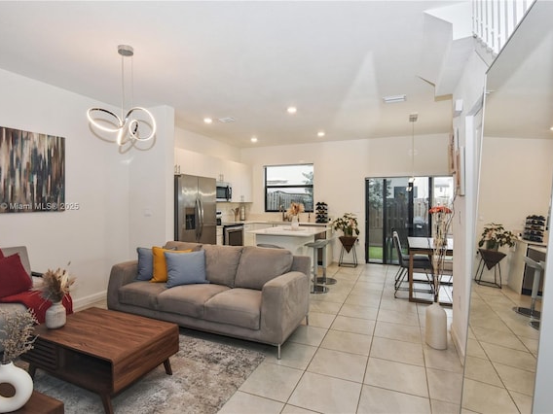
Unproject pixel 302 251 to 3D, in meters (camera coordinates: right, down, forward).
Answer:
(0.42, 0.73, 5.09)

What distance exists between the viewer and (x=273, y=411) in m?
2.02

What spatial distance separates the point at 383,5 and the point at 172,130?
130 inches

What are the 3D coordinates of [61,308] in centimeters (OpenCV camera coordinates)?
(-165, 78, 230)

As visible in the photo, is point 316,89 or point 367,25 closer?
point 367,25

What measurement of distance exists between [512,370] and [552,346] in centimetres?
33

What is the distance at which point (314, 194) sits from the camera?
727cm

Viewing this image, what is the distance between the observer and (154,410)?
6.59 feet

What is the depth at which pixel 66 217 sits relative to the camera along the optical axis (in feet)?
12.6

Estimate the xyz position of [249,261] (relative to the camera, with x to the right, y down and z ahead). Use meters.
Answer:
(-0.30, 0.60, 3.37)

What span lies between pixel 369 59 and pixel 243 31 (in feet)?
4.26

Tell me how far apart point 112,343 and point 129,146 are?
10.7 ft

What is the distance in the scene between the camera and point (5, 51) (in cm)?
282

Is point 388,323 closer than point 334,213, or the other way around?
point 388,323

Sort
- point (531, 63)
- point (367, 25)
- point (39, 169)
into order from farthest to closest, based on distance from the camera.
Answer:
1. point (39, 169)
2. point (367, 25)
3. point (531, 63)

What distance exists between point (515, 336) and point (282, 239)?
12.6 ft

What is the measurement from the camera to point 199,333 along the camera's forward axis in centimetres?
320

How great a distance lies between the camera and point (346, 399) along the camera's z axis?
2.16 metres

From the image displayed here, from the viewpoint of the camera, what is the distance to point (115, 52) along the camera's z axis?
114 inches

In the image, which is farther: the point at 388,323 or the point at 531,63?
the point at 388,323

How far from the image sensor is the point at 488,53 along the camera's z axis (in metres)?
2.08

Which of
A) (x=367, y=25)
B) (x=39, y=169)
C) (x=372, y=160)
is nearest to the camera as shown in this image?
(x=367, y=25)

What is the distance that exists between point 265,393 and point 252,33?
2.83m
